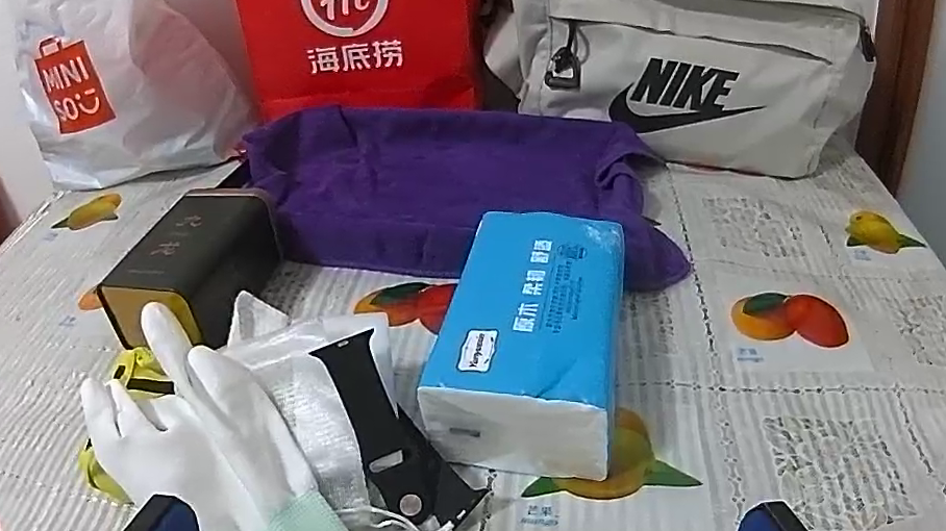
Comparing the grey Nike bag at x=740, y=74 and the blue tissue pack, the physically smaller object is the blue tissue pack.
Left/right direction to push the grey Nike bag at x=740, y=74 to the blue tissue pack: left.
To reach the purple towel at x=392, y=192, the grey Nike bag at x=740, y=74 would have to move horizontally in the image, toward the left.
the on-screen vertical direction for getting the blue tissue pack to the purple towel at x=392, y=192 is up
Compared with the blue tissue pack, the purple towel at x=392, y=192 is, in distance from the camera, farther.
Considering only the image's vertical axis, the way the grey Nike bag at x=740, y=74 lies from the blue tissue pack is up.
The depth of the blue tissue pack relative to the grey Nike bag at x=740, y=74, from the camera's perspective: closer.
